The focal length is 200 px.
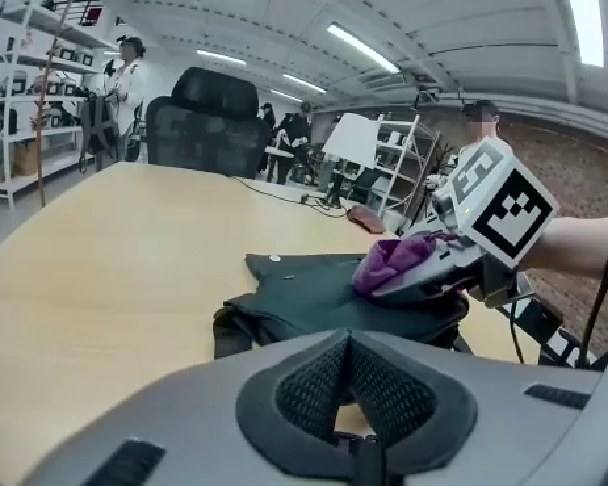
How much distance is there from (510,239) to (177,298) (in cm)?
33.4

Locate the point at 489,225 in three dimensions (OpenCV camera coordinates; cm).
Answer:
(12.4, -1.1, 9.8)

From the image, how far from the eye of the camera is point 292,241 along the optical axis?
0.434m

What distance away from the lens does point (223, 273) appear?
29.0 centimetres

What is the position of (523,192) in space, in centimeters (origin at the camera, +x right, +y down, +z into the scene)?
(14.2, -3.3, 7.9)

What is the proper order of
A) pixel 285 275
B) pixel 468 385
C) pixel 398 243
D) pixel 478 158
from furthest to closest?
pixel 285 275 → pixel 398 243 → pixel 478 158 → pixel 468 385

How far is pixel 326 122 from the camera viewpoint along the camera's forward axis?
4.753 m

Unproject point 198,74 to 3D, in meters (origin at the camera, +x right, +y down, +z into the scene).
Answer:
(-0.448, -0.646, 0.615)

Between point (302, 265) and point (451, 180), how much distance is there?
255 millimetres

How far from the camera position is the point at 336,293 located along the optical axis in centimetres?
21.7

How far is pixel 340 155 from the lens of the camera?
0.665 meters

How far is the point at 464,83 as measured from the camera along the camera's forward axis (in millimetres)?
1960

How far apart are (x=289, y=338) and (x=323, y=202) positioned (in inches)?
26.30

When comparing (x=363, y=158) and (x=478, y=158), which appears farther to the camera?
(x=363, y=158)

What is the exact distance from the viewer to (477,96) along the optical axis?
170.7 cm

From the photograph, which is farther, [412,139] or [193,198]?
[412,139]

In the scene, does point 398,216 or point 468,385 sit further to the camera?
point 398,216

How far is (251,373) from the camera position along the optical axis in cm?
7.1

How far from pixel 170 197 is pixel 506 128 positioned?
3555mm

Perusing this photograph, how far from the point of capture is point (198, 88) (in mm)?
643

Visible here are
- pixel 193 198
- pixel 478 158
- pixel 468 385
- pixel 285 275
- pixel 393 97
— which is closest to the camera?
pixel 468 385

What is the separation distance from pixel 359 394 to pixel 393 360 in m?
0.039

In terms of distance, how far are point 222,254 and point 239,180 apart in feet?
1.645
